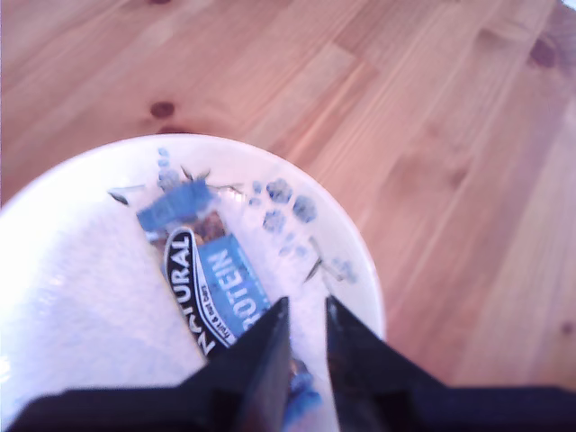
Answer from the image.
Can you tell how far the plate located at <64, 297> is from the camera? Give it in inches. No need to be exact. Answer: around 8in
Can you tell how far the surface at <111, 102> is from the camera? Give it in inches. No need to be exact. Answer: around 11in
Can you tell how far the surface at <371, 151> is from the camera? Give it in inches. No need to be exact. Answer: around 11in
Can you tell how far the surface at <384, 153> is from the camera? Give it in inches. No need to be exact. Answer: around 11in
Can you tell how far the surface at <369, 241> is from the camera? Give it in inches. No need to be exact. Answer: around 10in
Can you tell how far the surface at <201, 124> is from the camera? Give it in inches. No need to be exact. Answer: around 11in
